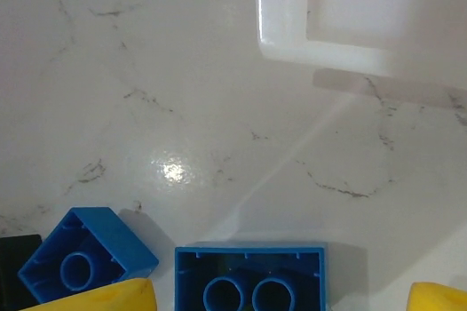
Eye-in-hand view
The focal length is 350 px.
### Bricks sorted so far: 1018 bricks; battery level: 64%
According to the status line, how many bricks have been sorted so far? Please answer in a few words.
1018 bricks

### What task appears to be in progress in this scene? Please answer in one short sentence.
The gripper appears to be picking up or sorting toy bricks.

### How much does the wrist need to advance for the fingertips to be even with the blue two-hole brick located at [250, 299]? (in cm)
The blue two-hole brick located at [250, 299] is 1.3 centimetres ahead.

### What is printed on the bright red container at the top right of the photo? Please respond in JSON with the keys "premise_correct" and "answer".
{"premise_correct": false, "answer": "The container at the top right is white rather than red, and no print is visible on it."}

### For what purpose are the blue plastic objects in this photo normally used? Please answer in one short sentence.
They are normally joined together with other toy bricks to build things.

